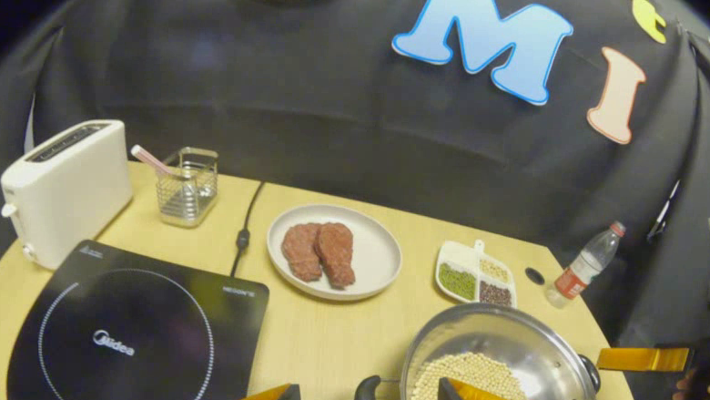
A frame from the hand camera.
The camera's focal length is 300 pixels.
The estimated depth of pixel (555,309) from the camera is 47cm.
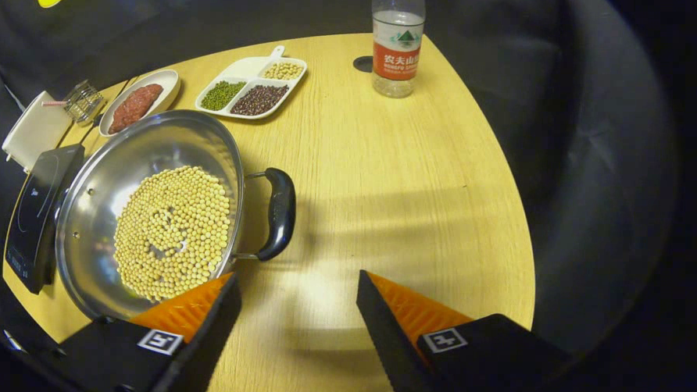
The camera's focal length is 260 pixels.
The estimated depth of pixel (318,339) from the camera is 18cm.
